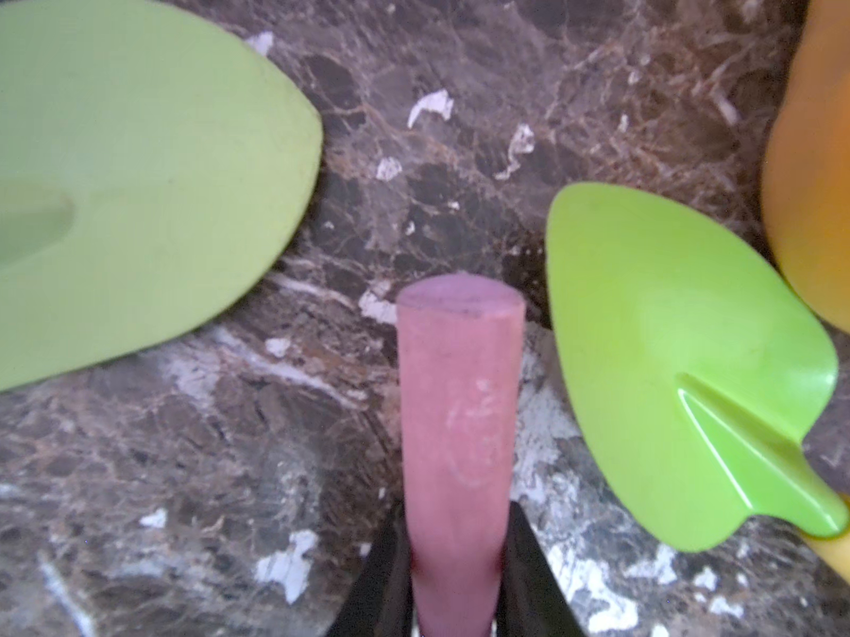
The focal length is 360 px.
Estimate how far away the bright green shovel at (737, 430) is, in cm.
9.5
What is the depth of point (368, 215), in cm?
9.2
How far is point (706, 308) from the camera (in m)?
0.09
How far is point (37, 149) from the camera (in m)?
0.08
